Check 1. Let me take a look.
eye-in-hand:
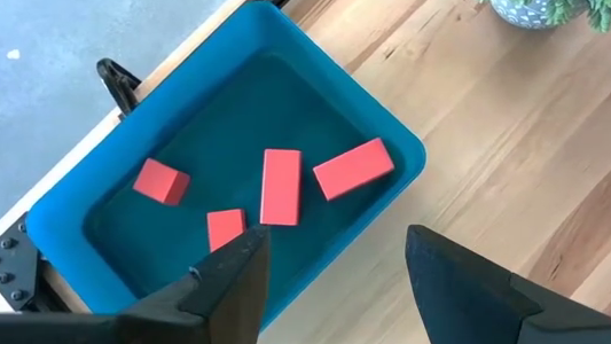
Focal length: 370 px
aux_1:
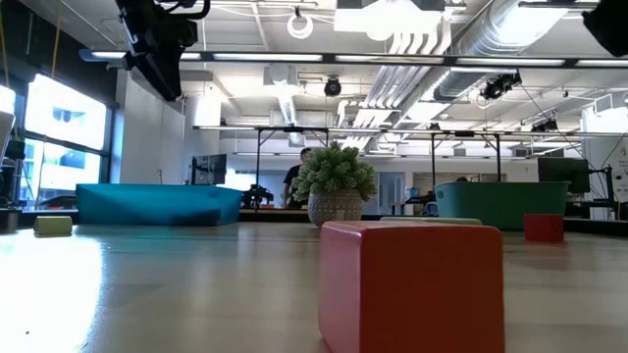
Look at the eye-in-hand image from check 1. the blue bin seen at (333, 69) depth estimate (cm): 29
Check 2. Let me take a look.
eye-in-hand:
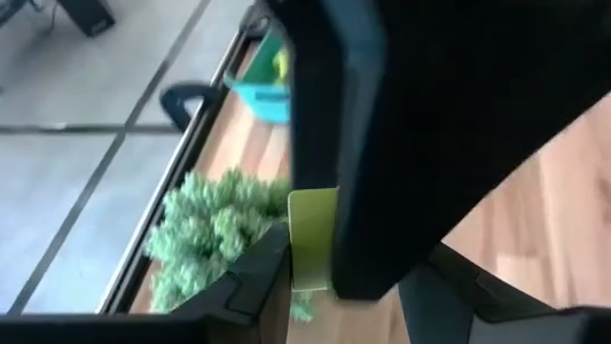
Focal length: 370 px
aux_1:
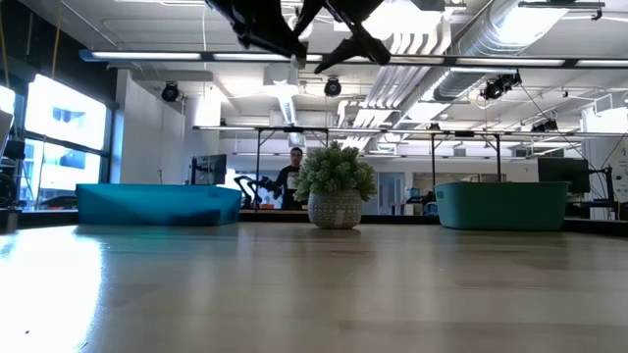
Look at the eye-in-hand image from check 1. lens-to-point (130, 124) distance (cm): 29
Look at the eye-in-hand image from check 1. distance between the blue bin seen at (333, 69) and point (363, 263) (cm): 16
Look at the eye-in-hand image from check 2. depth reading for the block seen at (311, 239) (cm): 9
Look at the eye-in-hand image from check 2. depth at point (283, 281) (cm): 9
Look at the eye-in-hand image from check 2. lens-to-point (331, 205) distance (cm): 10
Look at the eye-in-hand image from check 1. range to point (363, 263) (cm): 32
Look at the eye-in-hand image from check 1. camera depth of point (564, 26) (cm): 34
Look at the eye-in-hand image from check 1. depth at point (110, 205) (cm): 34
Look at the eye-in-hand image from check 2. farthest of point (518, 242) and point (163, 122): point (163, 122)
